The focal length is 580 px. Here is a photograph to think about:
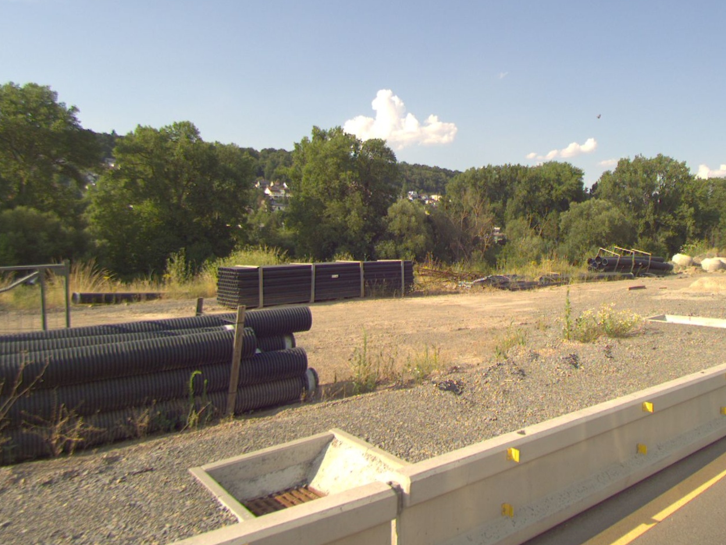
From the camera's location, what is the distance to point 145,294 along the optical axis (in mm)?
17536

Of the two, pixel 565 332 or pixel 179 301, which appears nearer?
pixel 565 332

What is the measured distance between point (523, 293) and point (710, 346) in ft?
35.6

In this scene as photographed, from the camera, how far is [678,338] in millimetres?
8727

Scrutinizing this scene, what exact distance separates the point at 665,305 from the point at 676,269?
2326 centimetres

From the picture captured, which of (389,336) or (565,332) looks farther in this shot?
(389,336)

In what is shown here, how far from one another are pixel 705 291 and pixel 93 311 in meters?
16.8

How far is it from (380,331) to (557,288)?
1240 centimetres

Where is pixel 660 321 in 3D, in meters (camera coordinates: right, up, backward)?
(5.43, -0.88, -10.14)

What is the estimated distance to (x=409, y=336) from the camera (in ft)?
33.3

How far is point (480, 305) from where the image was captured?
15.1 meters

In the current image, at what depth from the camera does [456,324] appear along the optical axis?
1153cm

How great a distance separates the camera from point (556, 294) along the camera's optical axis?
18303 mm

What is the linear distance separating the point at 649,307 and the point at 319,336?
7864 millimetres

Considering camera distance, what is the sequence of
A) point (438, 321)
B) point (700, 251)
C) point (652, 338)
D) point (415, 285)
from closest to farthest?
point (652, 338) → point (438, 321) → point (415, 285) → point (700, 251)

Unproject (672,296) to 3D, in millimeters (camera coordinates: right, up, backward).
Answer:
(8793, -660, -15739)

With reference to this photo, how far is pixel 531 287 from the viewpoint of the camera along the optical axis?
2107cm

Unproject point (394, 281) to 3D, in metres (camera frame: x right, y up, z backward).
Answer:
(0.99, -0.27, -17.86)

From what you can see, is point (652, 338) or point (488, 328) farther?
point (488, 328)

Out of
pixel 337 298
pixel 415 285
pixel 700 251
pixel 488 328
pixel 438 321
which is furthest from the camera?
pixel 700 251

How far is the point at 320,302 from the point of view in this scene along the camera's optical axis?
1606 cm

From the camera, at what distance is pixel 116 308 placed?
15004 millimetres

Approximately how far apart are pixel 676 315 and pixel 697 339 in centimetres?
294
